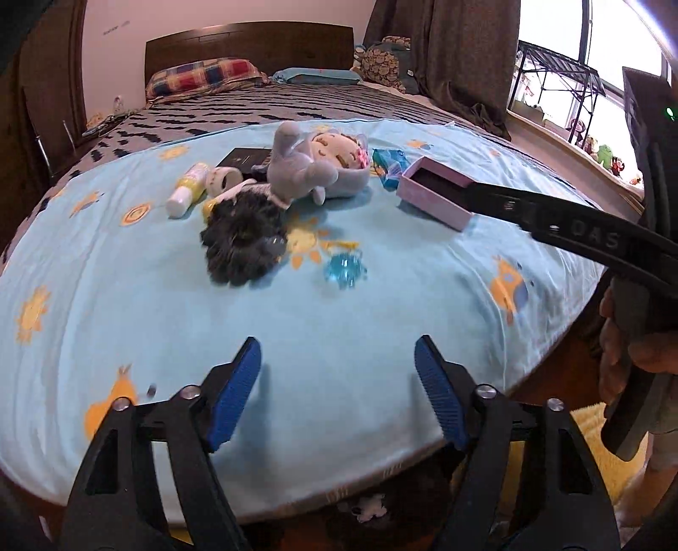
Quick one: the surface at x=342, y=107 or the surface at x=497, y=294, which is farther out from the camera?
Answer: the surface at x=342, y=107
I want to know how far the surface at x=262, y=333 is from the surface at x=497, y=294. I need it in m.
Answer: roughly 0.170 m
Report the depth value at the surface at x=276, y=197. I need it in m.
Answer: roughly 0.205 m
